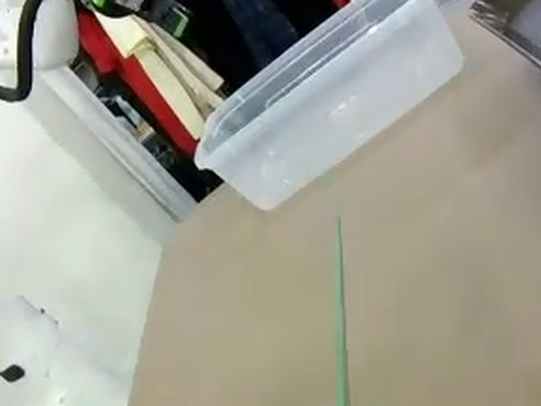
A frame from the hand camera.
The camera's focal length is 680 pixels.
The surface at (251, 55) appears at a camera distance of 193.4 centimeters.
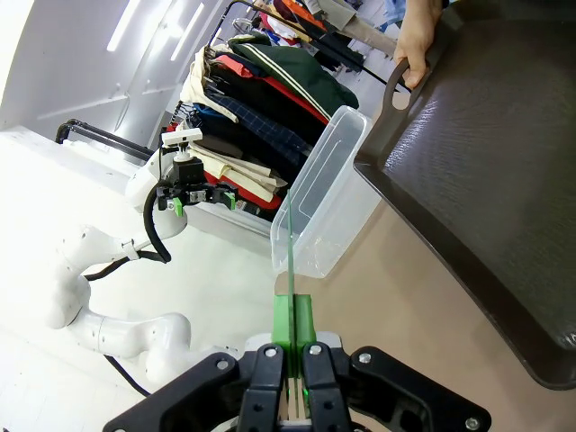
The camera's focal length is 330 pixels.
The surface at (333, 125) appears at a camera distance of 63.4 centimeters.
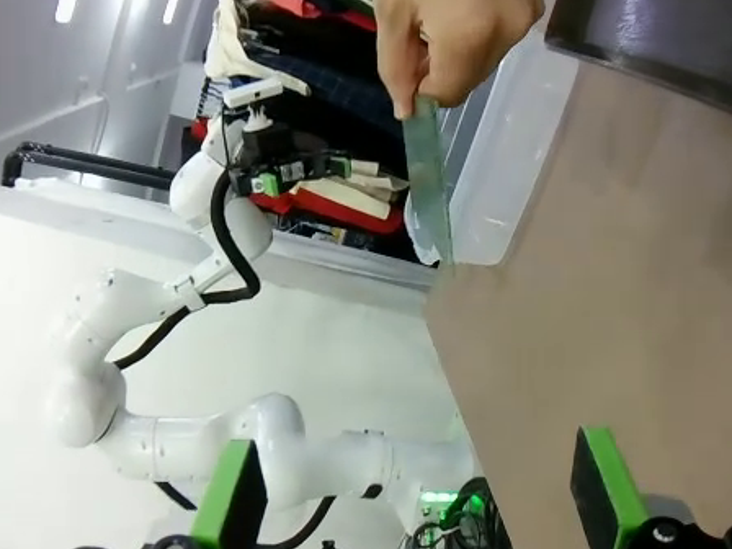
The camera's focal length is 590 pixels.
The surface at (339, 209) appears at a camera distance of 210.9 centimeters.
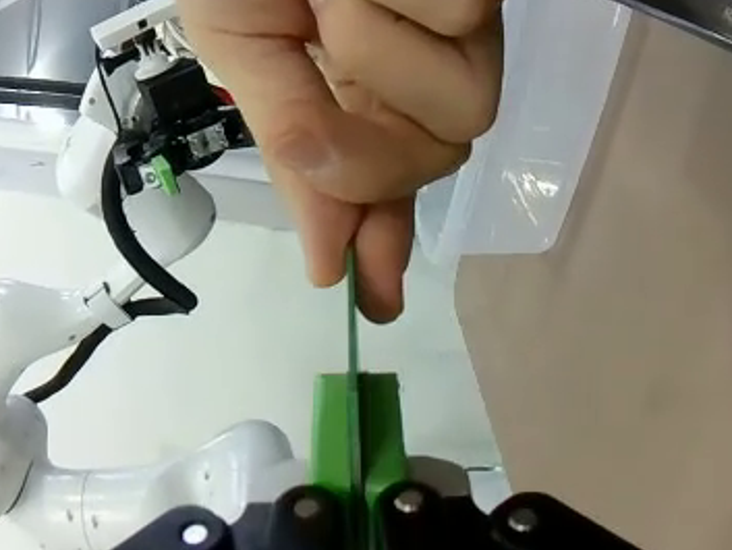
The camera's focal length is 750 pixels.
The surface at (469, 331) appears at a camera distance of 81.2 centimeters.
